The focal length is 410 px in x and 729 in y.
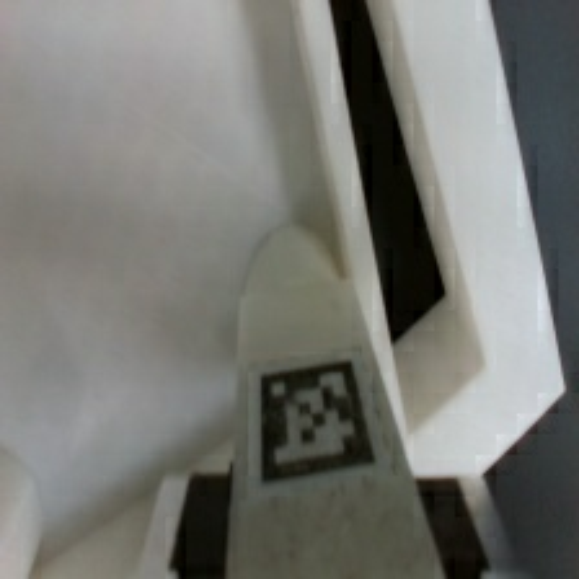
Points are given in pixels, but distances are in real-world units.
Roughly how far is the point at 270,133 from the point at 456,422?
72 mm

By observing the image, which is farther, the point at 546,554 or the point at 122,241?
the point at 546,554

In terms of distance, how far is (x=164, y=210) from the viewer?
0.408 ft

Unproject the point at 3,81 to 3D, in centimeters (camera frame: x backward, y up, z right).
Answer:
(-11.3, 3.2, -8.0)

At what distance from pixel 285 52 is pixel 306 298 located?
0.143 ft

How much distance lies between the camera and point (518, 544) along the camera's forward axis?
167mm

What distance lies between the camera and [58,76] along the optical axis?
11.4 cm

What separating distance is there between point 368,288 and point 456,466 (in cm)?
3.9

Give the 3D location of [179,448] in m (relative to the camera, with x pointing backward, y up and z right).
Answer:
(-0.121, -0.027, -0.034)

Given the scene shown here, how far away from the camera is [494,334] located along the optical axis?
112 millimetres

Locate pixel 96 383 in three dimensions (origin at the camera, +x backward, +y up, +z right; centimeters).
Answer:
(-11.5, -1.6, -5.5)

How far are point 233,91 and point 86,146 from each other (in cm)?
4.3

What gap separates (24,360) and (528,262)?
14.2 cm

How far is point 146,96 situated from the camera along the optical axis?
118 mm

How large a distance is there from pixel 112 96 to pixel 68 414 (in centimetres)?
5.2

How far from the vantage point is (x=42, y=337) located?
0.116 metres

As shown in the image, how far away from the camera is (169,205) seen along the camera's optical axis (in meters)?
0.124

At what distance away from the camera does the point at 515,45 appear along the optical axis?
12.5 cm

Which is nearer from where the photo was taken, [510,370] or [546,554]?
[510,370]

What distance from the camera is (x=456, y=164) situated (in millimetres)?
101
